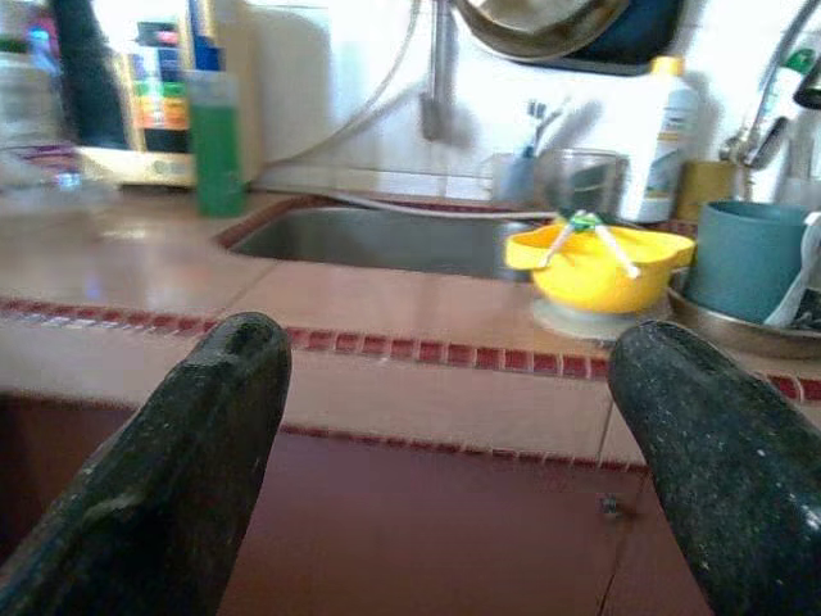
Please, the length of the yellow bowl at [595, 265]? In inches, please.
I'd guess 4.6 in.
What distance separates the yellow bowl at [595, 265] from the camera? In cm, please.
Maybe 35.5 cm.
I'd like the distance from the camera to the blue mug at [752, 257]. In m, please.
About 0.354 m from the camera.
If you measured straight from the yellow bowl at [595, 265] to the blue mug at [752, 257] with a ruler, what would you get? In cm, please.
About 10.8 cm.
